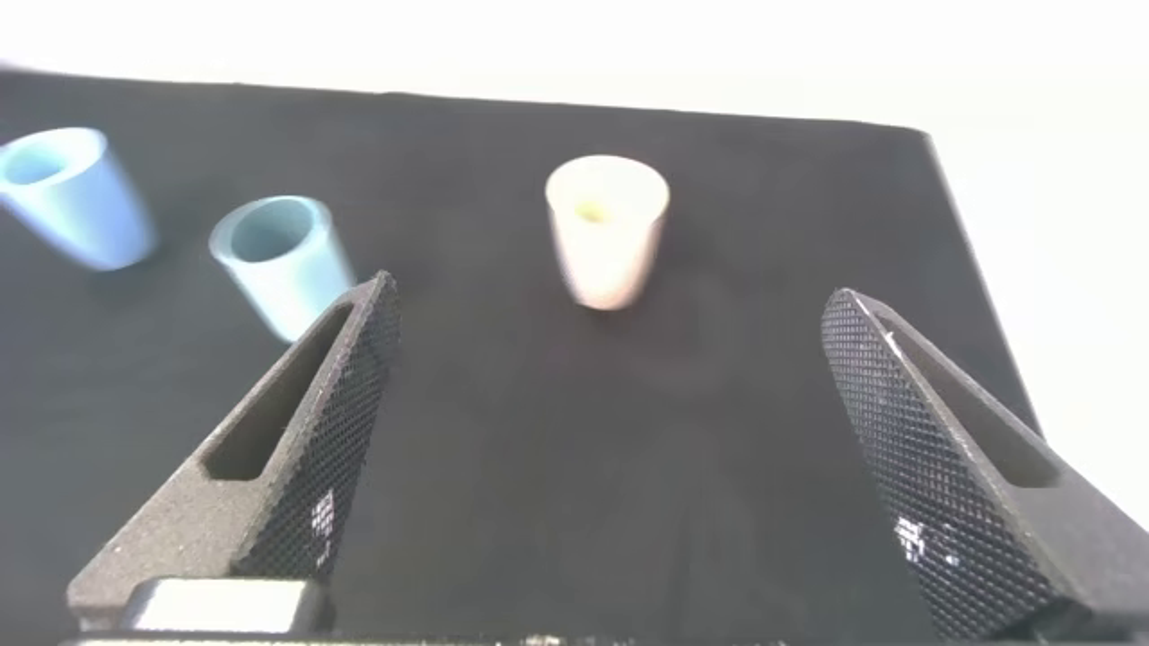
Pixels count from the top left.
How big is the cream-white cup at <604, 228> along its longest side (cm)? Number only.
12
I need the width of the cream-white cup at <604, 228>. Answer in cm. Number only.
8
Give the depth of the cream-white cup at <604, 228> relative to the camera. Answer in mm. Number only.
394
